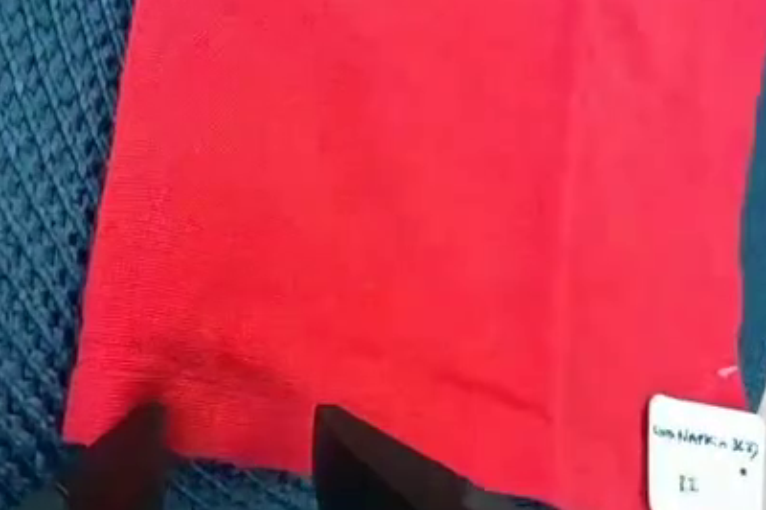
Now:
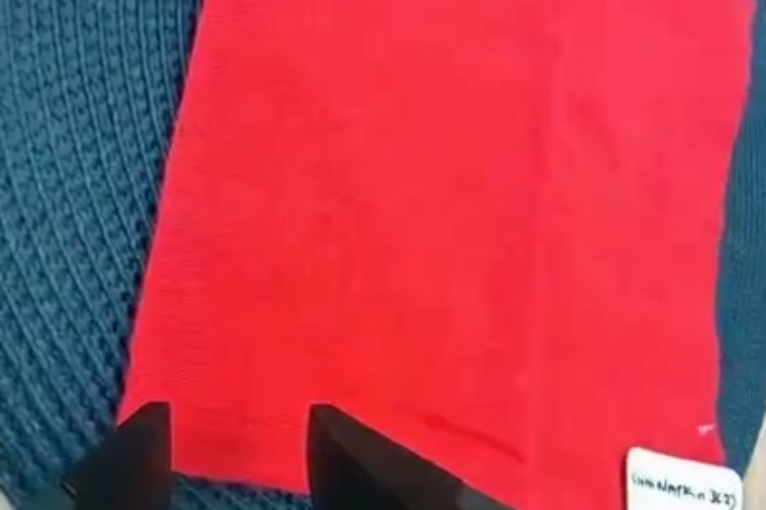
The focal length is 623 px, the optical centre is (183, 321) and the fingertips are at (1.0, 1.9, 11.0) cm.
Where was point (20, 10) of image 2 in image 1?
out of view
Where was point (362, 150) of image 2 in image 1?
[367, 55]
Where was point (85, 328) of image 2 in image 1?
[23, 281]
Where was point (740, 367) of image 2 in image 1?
[759, 301]
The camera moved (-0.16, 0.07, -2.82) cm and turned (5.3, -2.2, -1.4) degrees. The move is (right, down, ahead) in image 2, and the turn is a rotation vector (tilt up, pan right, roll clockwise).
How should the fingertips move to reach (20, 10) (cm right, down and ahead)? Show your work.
In image 1: out of view, so can't triangulate
Depth ≈ 12.5 cm
Right of the camera = (x − centre x) × depth ÷ focal length = (20 − 183) × 12.5 ÷ 623 = -3.3 cm
Down from the camera = (y − centre y) × depth ÷ focal length = (10 − 321) × 12.5 ÷ 623 = -6.2 cm
From the fingertips = (right, down, depth) − fingertips = (-3.3, -6.2, 12.5) − (1.0, 1.9, 11.0) = (-4.3, -8.1, 1.5) cm
Between the fingers? no
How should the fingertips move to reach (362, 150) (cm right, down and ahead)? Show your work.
In image 1: (367, 55)
Lens distortion: small
Corrected for the turn = (367, 55) rotated by (-5.3, 2.2, 1.4) degrees = (392, 123)
Disparity in x = 392 − 362 = 30 px
Pixels from centre = 392 − 183 = 209 px
Depth = (focal length × move right − pixels from centre × move ahead) ÷ disparity = (623 × (-0.16) − 209 × (-2.82)) ÷ 30 = (-99.68 − (-589.38)) ÷ 30 = 489.7 ÷ 30 = 16.3 cm
Right of the camera = (x − centre x) × depth ÷ focal length = (362 − 183) × 16.3 ÷ 623 = 4.7 cm
Down from the camera = (y − centre y) × depth ÷ focal length = (150 − 321) × 16.3 ÷ 623 = -4.5 cm
From the fingertips = (right, down, depth) − fingertips = (4.7, -4.5, 16.3) − (1.0, 1.9, 11.0) = (3.7, -6.4, 5.3) cm
Between the fingers? no
